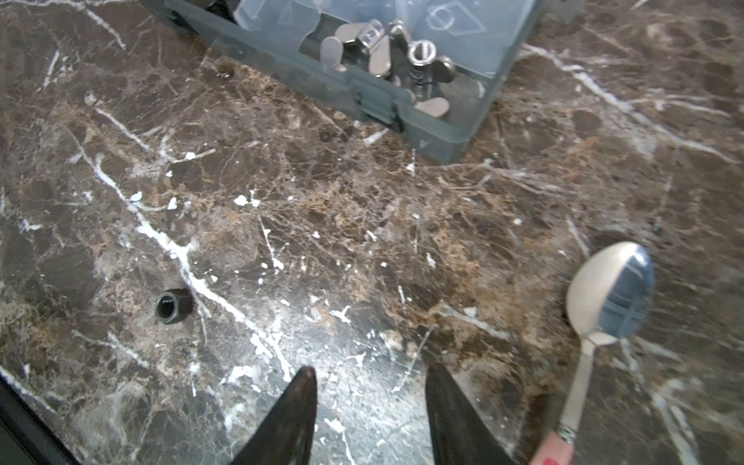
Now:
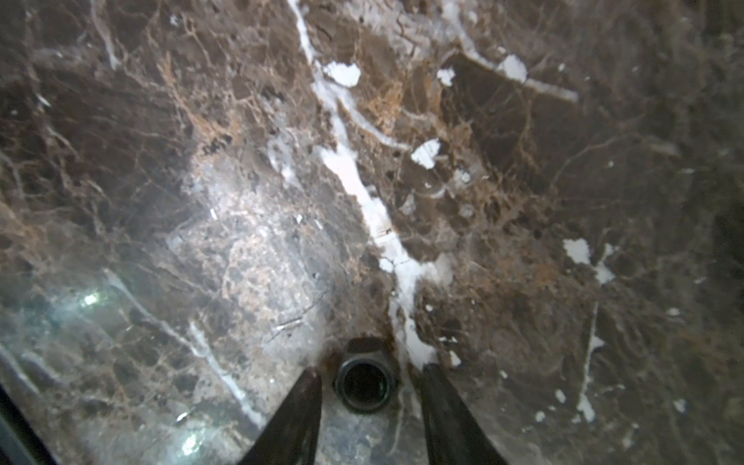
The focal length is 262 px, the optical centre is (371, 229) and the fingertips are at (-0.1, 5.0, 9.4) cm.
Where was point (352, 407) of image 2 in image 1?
[164, 322]
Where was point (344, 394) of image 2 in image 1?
[161, 317]
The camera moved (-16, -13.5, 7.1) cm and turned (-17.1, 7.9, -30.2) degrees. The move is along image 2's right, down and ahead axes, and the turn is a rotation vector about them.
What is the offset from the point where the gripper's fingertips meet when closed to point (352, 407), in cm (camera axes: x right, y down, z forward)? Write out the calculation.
Match in image 1: (164, 322)
Lens distortion: small
Corrected for the turn = (164, 322) rotated by (17.1, -7.9, 30.2) degrees = (97, 110)
Parallax in y = 110 − 407 = -297 px
Pixels from centre = 110 − 229 = -119 px
Depth = (focal length × move down − pixels from centre × move ahead) ÷ parallax = (262 × (-13.5) − (-119) × 7.1) ÷ (-297) = (-3537 − (-844.9)) ÷ (-297) = -2692.1 ÷ (-297) = 9.1 cm
Right of the camera ≈ -0.7 cm
Down from the camera ≈ 5.8 cm
Offset = (right, down, depth) − fingertips = (-0.7, 5.8, 9.1) − (-0.1, 5.0, 9.4) = (-0.6, 0.8, -0.3) cm
Between the fingers? yes
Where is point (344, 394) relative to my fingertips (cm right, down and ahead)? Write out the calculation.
Match in image 1: (161, 317)
Lens distortion: small
Corrected for the turn = (161, 317) rotated by (17.1, -7.9, 30.2) degrees = (95, 102)
Parallax in y = 102 − 394 = -292 px
Pixels from centre = 102 − 229 = -127 px
Depth = (focal length × move down − pixels from centre × move ahead) ÷ parallax = (262 × (-13.5) − (-127) × 7.1) ÷ (-292) = (-3537 − (-901.7)) ÷ (-292) = -2635.3 ÷ (-292) = 9.0 cm
Right of the camera ≈ -1.0 cm
Down from the camera ≈ 5.3 cm
Offset = (right, down, depth) − fingertips = (-1.0, 5.3, 9.0) − (-0.1, 5.0, 9.4) = (-0.9, 0.3, -0.4) cm
Between the fingers? yes
